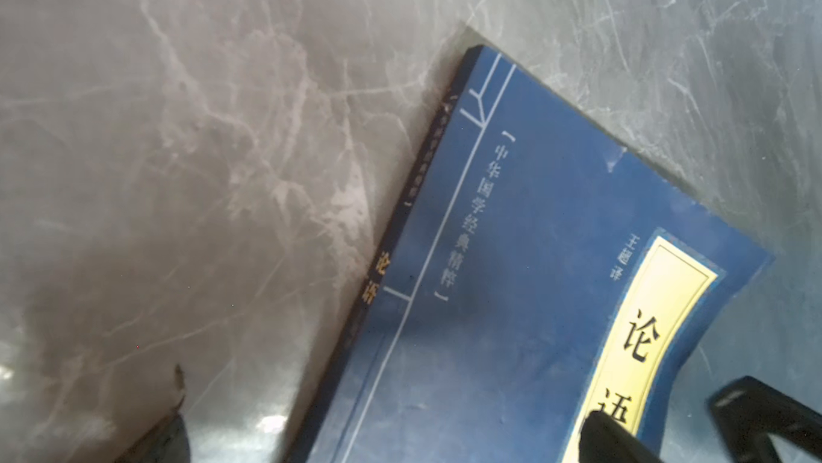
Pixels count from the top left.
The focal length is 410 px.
the navy yellow-labelled book seen at (x=551, y=281) distance (gripper tips) ... 3 in
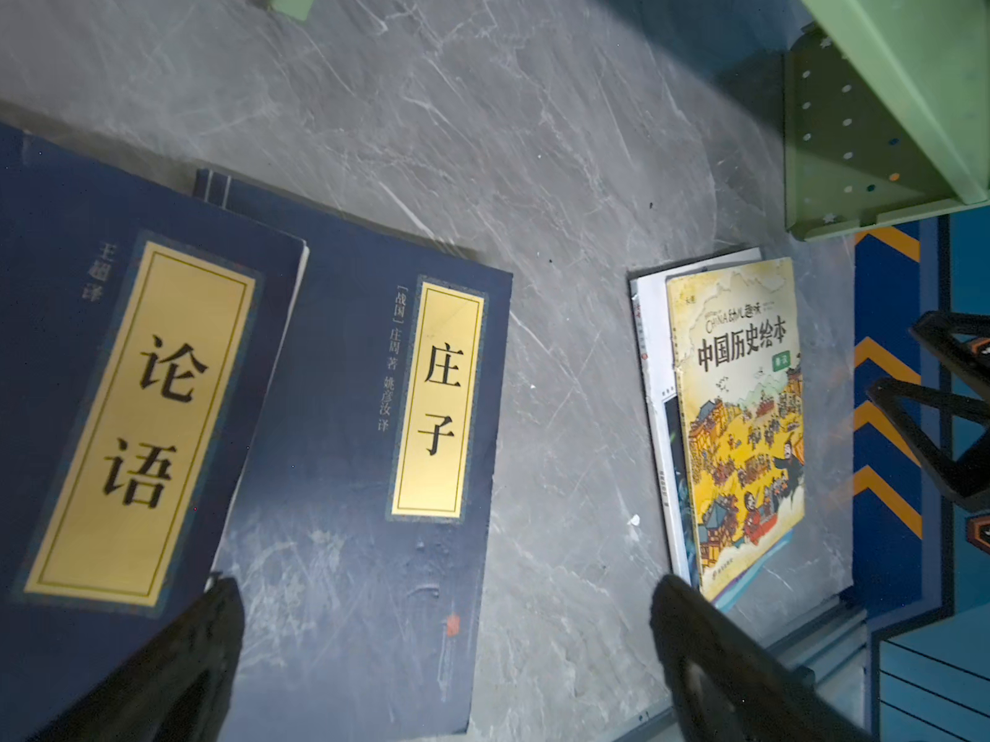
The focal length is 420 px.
the navy yellow-labelled book seen at (x=83, y=305) distance (gripper tips) ... 5 in
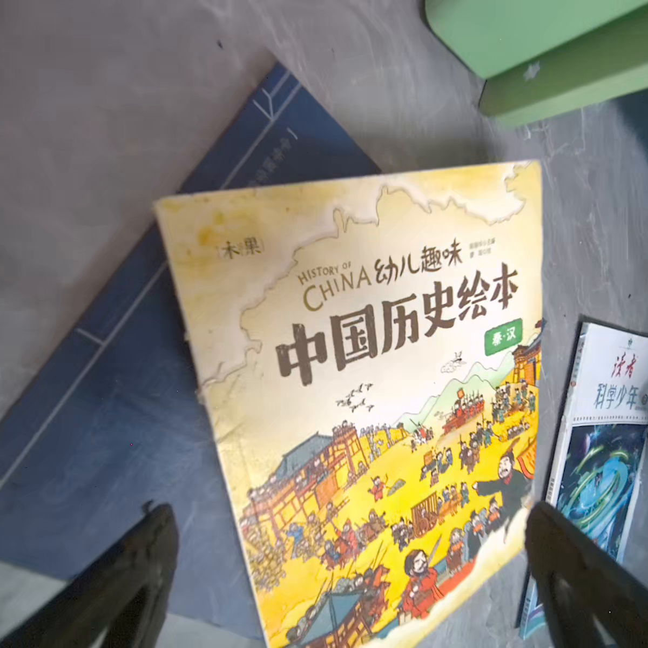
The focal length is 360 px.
the yellow picture book seen at (x=362, y=295) distance (gripper tips) ... 3 in
